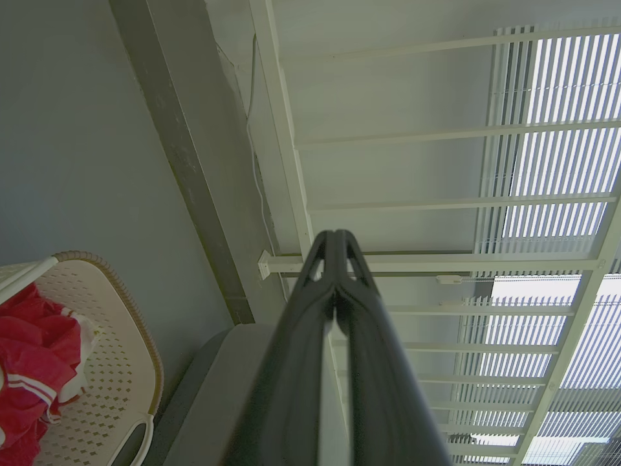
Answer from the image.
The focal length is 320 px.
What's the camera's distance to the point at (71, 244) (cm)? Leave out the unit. 49.2
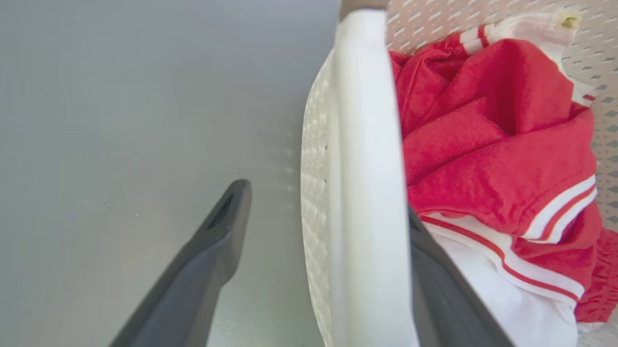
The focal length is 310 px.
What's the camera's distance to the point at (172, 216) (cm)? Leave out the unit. 19.4
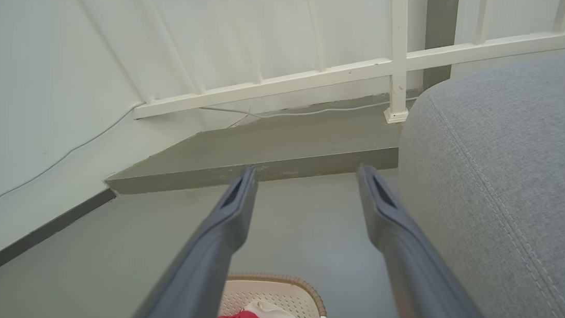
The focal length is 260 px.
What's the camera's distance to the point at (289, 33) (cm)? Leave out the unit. 84.1
